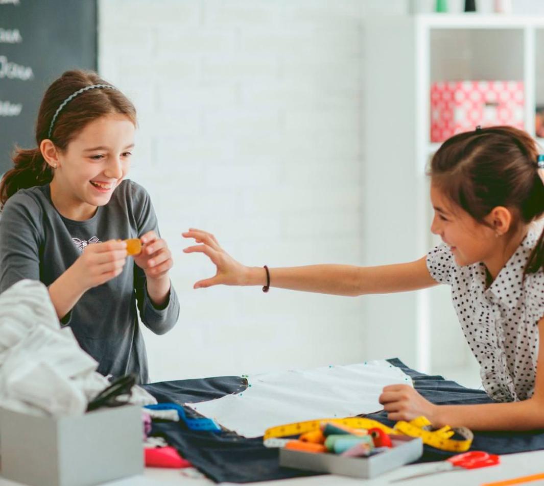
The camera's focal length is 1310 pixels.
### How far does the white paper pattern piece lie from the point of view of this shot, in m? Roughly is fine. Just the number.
2.1

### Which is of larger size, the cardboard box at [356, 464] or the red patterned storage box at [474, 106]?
red patterned storage box

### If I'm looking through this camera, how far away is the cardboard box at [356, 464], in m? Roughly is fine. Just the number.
1.7

